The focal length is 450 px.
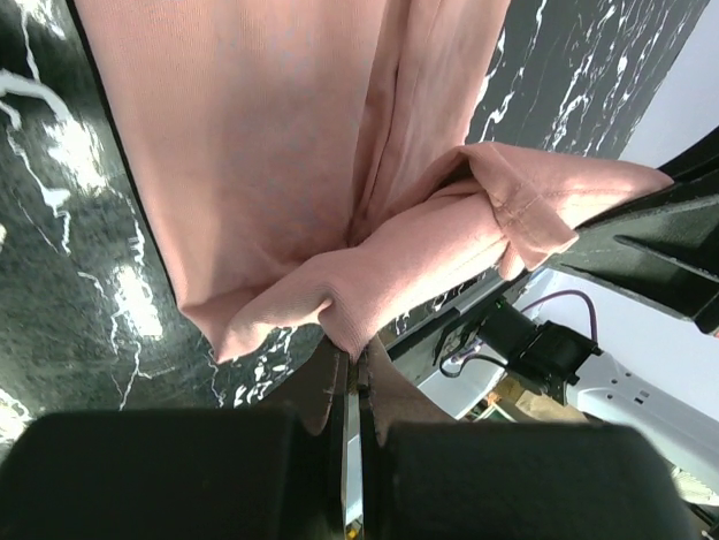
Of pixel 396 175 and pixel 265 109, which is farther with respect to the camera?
pixel 396 175

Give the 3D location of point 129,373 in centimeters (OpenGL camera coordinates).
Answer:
(-11.7, -5.3, -22.7)

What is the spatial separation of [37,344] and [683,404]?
0.557 meters

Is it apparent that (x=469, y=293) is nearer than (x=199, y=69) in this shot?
No

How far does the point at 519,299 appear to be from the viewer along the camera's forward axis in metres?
0.711

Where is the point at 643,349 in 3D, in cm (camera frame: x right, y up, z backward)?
(49.7, -13.9, -77.4)

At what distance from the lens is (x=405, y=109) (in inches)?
8.62

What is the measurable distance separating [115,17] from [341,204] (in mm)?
135

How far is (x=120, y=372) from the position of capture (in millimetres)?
222

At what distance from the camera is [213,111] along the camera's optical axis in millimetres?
156

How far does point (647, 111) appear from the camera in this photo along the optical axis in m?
0.607

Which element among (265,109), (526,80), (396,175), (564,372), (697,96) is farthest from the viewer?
(697,96)

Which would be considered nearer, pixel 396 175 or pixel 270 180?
pixel 270 180

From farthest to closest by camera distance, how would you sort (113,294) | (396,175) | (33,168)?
(396,175) > (113,294) > (33,168)

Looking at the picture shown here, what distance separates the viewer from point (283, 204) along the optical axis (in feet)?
0.706

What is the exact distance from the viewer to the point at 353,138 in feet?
0.704

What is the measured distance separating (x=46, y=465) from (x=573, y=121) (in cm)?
49.8

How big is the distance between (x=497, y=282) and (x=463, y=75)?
0.370 metres

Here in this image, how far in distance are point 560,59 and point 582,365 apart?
0.341 m

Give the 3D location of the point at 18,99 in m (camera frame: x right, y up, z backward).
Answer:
(-0.099, 0.050, -0.130)

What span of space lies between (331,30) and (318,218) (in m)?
0.095

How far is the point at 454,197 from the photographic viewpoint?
0.551ft

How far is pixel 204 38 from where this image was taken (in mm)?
140
